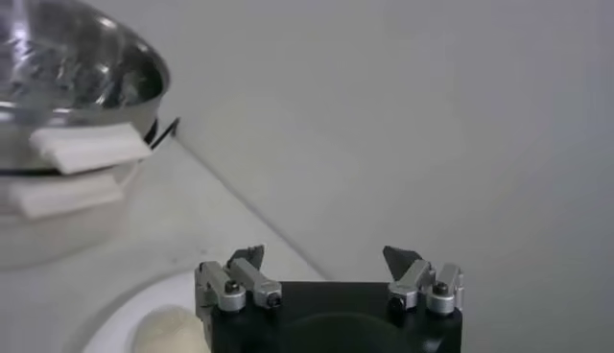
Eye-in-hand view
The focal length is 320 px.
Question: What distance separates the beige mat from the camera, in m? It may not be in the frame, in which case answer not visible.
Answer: not visible

